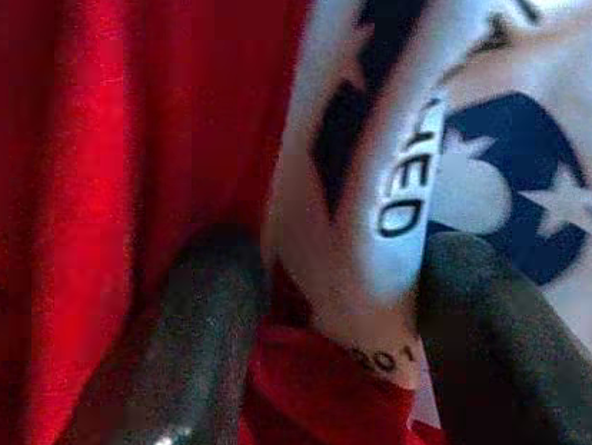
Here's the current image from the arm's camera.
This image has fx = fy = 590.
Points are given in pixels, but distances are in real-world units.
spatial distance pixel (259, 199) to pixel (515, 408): 50 mm
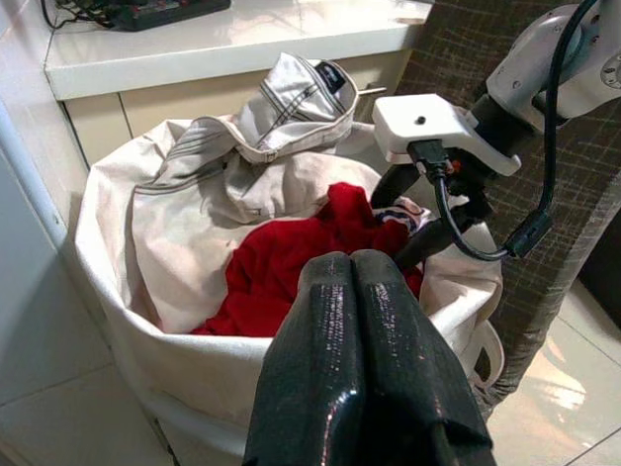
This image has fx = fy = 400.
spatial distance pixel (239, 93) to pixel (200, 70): 72 mm
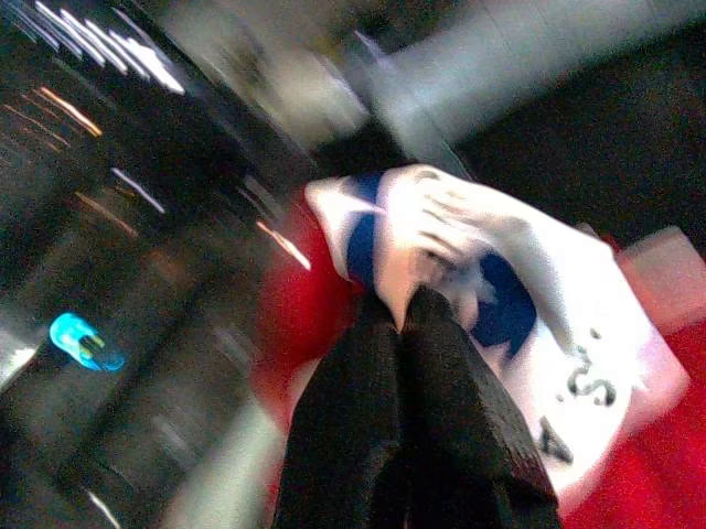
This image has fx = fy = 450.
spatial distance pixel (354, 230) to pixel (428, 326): 30 mm
